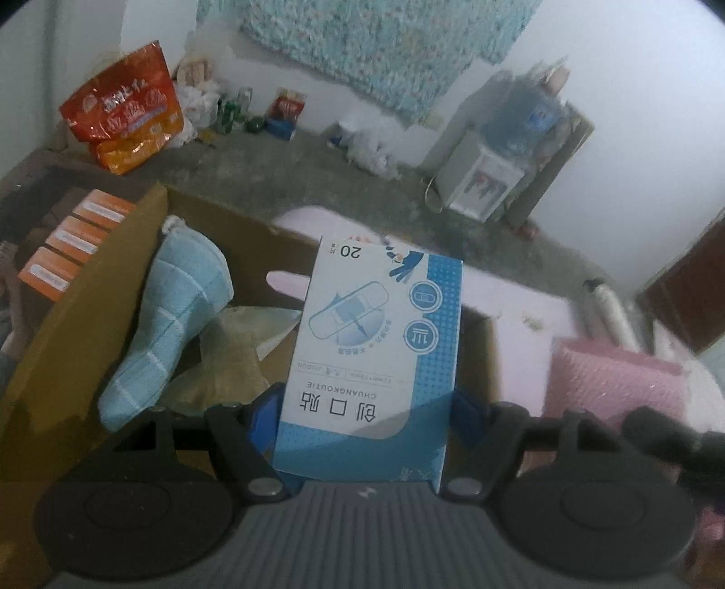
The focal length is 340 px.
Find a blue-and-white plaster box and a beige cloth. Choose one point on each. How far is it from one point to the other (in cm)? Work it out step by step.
Blue-and-white plaster box: pixel (369, 363), depth: about 12.6 cm
Beige cloth: pixel (227, 358), depth: about 22.2 cm
Difference across the image: about 10.1 cm
Depth difference = 22.2 - 12.6 = 9.6 cm
Straight-line distance = sqrt(difference across the image^2 + depth difference^2) = sqrt(10.1^2 + 9.6^2) = 13.9 cm
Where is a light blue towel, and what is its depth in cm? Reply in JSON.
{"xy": [170, 326], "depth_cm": 20.0}
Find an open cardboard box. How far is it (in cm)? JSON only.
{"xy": [82, 317], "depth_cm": 15.0}
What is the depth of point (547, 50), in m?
1.061
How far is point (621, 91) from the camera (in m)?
1.098
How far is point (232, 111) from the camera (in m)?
1.184
